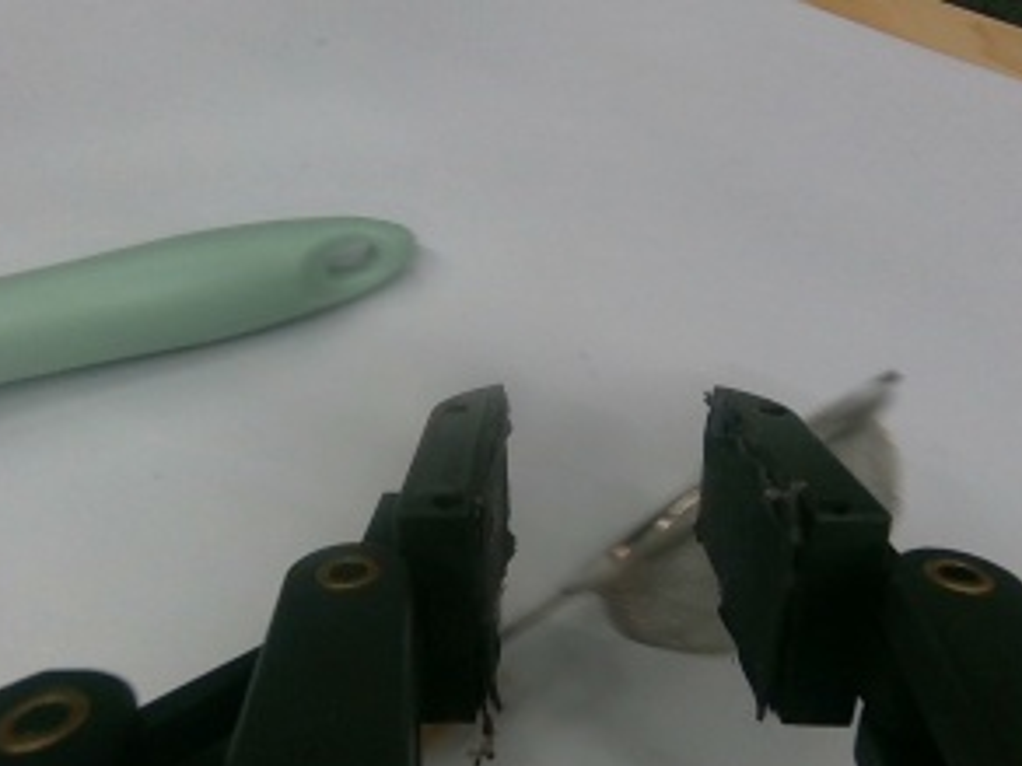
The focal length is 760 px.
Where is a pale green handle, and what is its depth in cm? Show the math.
Location: (204, 288)
Edges: (90, 258), (111, 358)
Size in the image = √((111 − 90)² + (358 − 258)²) = 102 px
Real size ≈ 2.2 cm
Depth = focal length × real size ÷ size in the image = 760 × 2.2 ÷ 102 = 16.4 cm
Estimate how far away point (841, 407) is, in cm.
19.6
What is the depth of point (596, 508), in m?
0.177
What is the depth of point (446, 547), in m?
0.078
